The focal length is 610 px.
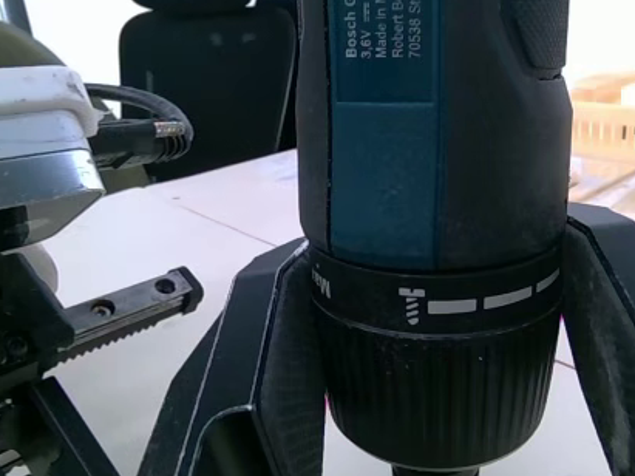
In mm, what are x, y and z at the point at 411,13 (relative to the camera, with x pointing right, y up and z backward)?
(10, 25, -65)

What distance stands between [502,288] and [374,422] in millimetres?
27

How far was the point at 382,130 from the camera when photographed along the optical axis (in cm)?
7.0

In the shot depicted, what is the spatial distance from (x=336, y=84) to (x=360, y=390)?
4.2 cm

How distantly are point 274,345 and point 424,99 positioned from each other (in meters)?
0.033

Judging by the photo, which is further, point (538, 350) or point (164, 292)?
point (164, 292)

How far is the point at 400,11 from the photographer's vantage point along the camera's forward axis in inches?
2.57

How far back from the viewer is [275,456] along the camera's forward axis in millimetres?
66

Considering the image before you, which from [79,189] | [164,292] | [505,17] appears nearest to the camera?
[505,17]

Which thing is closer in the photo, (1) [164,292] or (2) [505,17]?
(2) [505,17]

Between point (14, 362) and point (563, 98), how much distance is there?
0.126m

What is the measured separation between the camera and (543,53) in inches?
2.65

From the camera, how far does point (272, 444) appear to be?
0.065m

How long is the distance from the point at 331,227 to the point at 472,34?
0.096ft

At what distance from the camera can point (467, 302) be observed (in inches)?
2.92

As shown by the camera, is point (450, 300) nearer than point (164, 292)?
Yes

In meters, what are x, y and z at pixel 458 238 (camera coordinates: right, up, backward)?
(0.017, 0.000, -0.072)

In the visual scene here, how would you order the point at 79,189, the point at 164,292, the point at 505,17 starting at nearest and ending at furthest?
the point at 505,17
the point at 79,189
the point at 164,292

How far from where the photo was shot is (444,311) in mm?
75

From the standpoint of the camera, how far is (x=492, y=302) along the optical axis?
0.075 meters

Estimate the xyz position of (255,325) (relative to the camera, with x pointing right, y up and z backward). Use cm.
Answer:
(-0.7, -1.0, -7.4)

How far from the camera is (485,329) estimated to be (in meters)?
0.076

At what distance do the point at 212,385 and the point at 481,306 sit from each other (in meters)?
0.033
